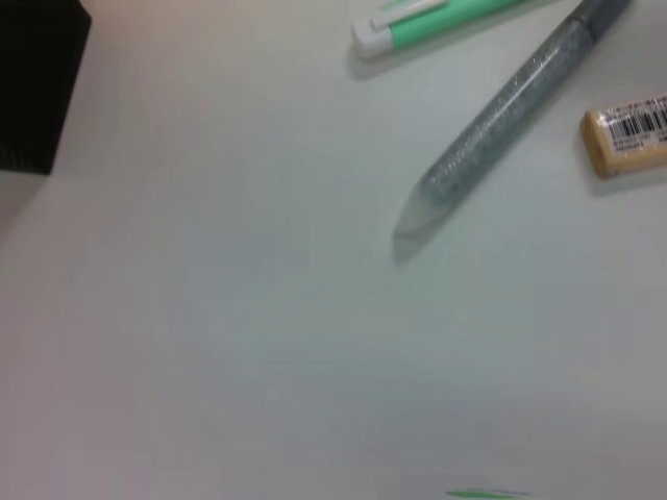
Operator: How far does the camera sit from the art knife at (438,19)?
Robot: Around 23.4 cm
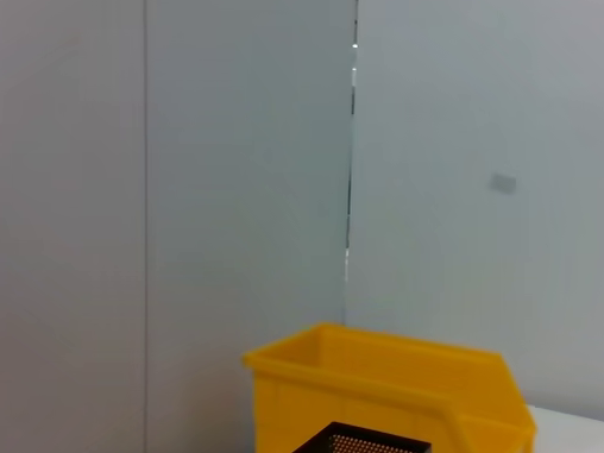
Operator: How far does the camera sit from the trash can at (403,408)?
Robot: Around 53.5 cm
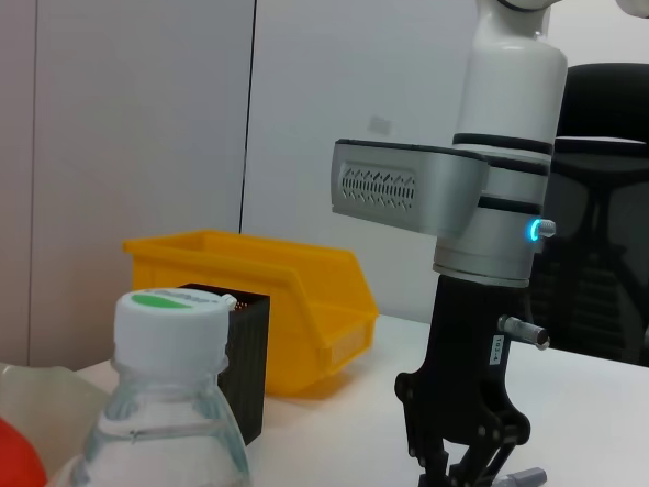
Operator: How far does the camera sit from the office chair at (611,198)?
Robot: Around 169.4 cm
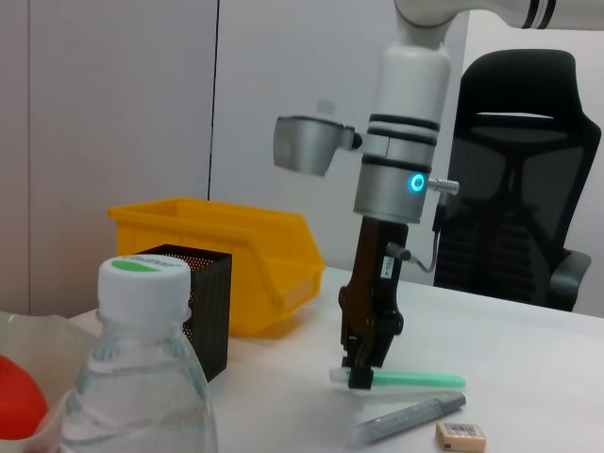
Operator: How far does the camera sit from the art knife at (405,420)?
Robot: Around 44.7 cm
